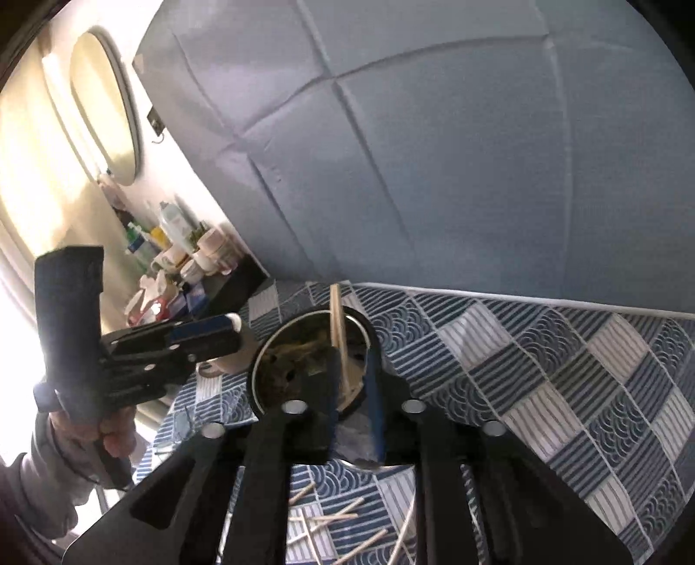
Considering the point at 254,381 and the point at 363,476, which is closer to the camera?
the point at 254,381

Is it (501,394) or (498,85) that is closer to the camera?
(498,85)

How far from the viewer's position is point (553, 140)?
0.15 meters

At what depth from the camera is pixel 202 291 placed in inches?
22.15

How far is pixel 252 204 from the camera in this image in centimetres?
44.3

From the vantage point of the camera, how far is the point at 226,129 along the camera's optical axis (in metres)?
0.32

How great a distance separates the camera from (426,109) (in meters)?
0.20

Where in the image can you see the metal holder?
(304, 370)

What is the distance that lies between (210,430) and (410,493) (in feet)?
0.82

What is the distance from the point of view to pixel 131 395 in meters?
0.10

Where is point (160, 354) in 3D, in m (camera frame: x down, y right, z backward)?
(0.040, -0.114, -0.132)

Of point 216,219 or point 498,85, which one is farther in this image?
point 216,219

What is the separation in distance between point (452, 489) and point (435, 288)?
367mm

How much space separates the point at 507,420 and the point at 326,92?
15.60 inches

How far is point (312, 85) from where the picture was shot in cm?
22.2

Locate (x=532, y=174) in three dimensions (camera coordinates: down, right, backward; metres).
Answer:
(-0.108, 0.174, -0.189)

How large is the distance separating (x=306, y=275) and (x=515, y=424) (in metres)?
0.45

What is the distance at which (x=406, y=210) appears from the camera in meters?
0.30
